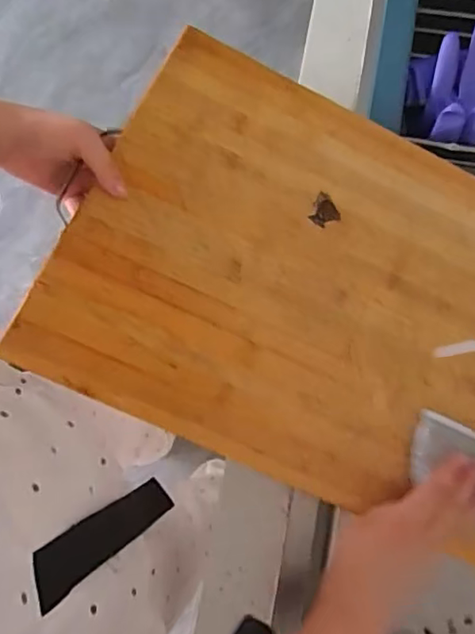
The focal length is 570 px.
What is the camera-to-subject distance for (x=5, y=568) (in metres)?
0.29

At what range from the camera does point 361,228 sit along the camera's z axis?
484 millimetres

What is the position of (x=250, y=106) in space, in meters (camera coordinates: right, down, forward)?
(0.013, -0.185, 0.486)

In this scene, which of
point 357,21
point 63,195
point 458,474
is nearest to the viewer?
point 458,474

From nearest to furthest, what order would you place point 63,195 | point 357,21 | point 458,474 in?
point 458,474 → point 63,195 → point 357,21

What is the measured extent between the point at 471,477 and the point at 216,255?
274 mm

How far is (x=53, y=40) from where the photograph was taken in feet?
4.96

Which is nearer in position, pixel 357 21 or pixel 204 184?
pixel 204 184

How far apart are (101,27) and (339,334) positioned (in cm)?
129.7

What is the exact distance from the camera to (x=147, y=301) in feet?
1.53

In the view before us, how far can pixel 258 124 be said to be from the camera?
19.12 inches

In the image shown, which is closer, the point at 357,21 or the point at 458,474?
the point at 458,474

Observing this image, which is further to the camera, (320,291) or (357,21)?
(357,21)

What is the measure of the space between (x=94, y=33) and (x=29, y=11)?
202 mm

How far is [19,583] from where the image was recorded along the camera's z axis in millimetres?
296

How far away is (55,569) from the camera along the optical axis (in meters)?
0.37

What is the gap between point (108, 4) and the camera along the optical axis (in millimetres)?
1527

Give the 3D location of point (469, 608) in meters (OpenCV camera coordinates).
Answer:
(0.262, 0.324, 0.625)

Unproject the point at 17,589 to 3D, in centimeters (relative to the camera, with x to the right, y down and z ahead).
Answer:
(-9.9, 12.5, 29.3)

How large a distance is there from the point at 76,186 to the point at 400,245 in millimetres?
285

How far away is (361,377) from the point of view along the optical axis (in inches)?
18.75

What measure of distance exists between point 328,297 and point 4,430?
254mm

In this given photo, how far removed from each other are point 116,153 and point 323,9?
0.923ft
